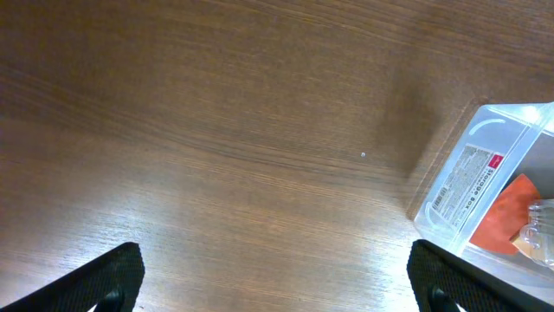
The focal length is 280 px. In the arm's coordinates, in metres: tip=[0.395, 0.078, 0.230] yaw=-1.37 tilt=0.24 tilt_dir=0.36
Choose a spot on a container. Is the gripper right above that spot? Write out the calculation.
Container: at (503, 148)
Going straight down, the gripper lands at: (285, 141)
Gap right in the image ≈ 0.193 m
Gap up in the image ≈ 0.011 m (measured in the arm's xy plane; from this camera angle, the point appears below the landing spot)
Image right, in the arm's axes = (cos(yaw), sin(yaw)) = (cos(-1.37), sin(-1.37)) = (0.199, -0.980)
Image up, in the arm's axes = (-sin(yaw), cos(yaw)) = (0.980, 0.199)
Move = gap right * image right + gap up * image up = 0.193 * (0.199, -0.980) + 0.011 * (0.980, 0.199) = (0.049, -0.187) m
Target = tip + move = (0.395, 0.078) + (0.049, -0.187) = (0.444, -0.109) m
Distance to move = sqrt(0.049^2 + (-0.187)^2) = 0.193 m
Lined up (within 0.02 m)? 0.193 >= 0.02, so no
